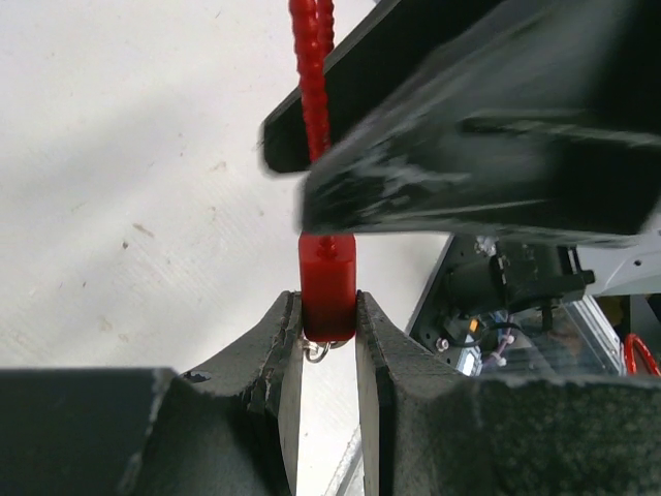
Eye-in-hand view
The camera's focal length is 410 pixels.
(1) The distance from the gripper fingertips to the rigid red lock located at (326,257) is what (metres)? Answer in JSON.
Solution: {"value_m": 0.03}
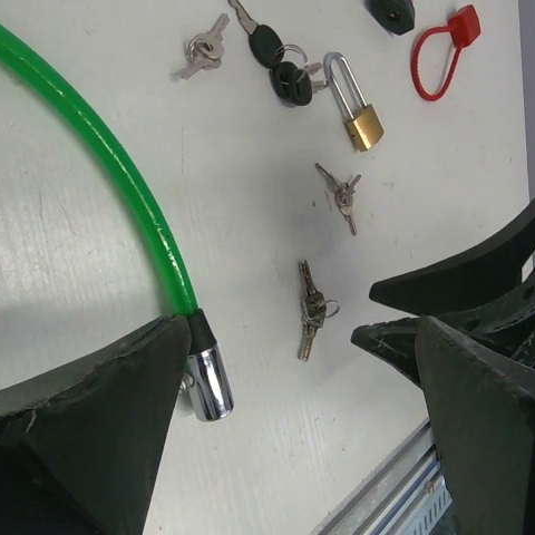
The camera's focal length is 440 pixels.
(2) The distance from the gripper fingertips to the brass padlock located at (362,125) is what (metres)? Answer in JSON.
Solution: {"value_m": 0.23}
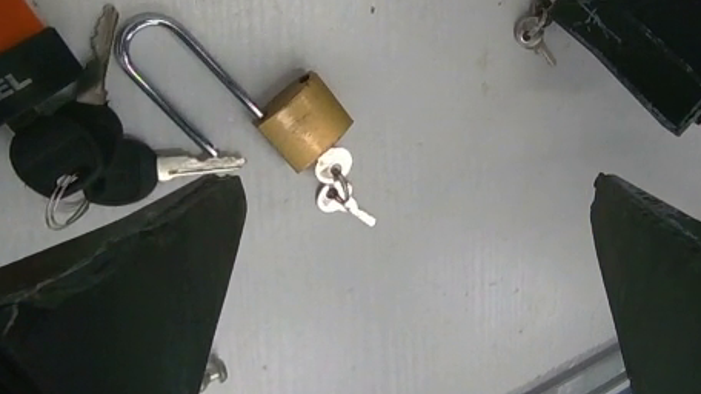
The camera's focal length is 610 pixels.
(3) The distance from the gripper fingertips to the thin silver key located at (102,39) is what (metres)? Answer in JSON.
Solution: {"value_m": 0.11}
